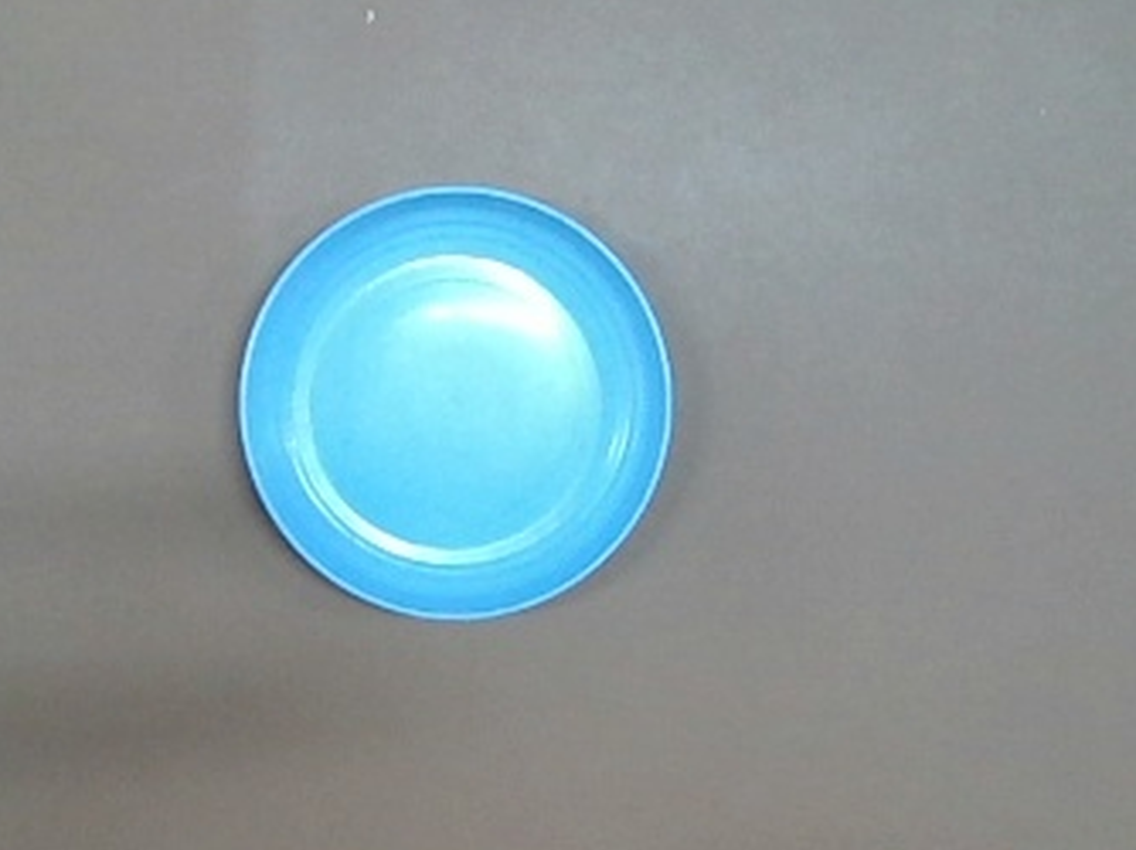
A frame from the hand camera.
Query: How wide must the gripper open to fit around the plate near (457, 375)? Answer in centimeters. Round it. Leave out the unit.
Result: 20
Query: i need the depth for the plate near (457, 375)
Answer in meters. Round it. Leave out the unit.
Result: 0.61
